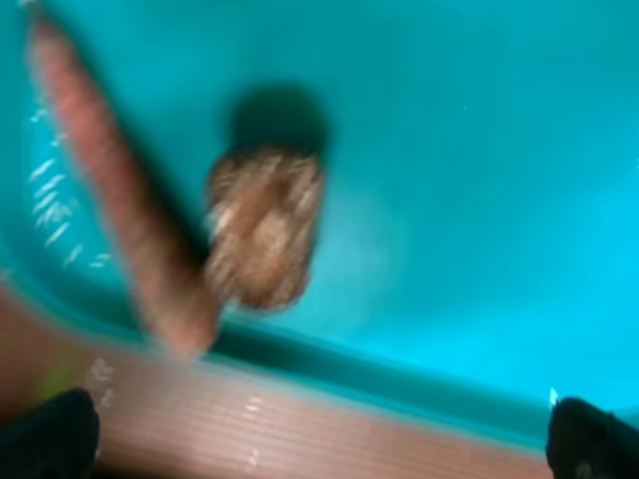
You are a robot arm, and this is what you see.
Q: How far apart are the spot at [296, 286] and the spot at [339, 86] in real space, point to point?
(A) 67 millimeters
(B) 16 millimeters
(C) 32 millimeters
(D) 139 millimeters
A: (A) 67 millimeters
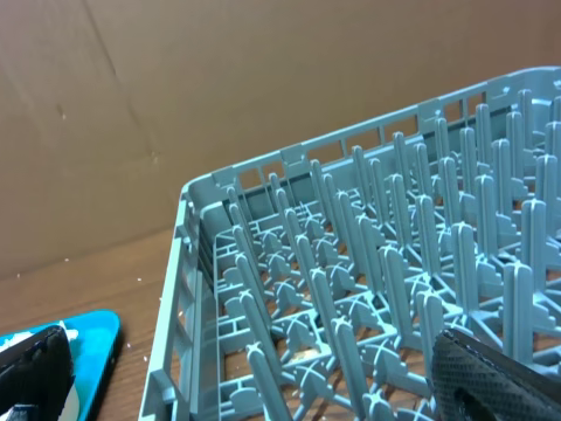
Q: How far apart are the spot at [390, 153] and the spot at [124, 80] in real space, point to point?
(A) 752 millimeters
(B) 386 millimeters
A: (B) 386 millimeters
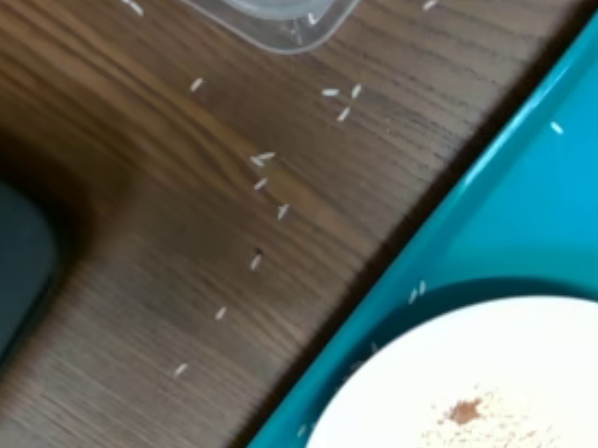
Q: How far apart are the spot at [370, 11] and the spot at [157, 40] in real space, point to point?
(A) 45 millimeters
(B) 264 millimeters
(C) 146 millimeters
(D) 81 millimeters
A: (D) 81 millimeters
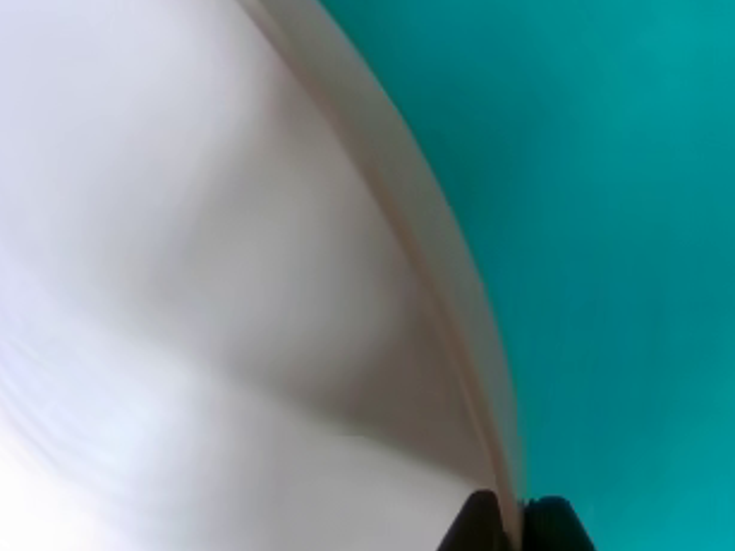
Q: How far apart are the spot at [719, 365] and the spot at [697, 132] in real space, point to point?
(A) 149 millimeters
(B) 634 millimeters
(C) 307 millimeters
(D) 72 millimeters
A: (D) 72 millimeters
